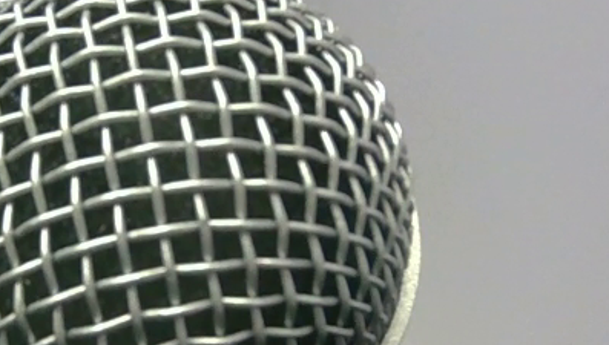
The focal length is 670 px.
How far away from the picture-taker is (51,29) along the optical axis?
0.058 m

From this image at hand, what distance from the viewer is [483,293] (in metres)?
0.506

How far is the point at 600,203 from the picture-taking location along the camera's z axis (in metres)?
0.412

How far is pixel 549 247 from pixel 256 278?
1.402ft

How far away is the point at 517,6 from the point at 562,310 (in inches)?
7.65

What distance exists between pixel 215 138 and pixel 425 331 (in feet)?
1.791

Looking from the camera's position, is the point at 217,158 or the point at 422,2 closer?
the point at 217,158

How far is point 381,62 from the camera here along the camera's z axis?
0.544 metres

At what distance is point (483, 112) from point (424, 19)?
8.2cm

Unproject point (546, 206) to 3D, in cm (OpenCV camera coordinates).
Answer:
(15.0, 2.2, 44.4)

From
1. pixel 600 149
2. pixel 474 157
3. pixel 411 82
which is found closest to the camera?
pixel 600 149

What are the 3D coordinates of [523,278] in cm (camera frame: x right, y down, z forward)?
(14.6, 7.2, 47.3)

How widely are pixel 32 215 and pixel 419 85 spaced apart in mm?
479

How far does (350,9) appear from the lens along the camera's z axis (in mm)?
561

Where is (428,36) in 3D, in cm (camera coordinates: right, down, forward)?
(8.6, -9.7, 49.6)

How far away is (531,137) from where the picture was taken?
443 mm

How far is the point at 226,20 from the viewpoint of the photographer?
6.1 cm

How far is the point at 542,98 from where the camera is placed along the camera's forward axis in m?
0.430

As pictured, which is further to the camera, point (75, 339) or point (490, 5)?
point (490, 5)

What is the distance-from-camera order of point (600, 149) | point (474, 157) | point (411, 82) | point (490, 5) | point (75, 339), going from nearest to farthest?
point (75, 339) < point (600, 149) < point (490, 5) < point (474, 157) < point (411, 82)

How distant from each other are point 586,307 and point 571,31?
168mm

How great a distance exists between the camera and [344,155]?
2.38 inches
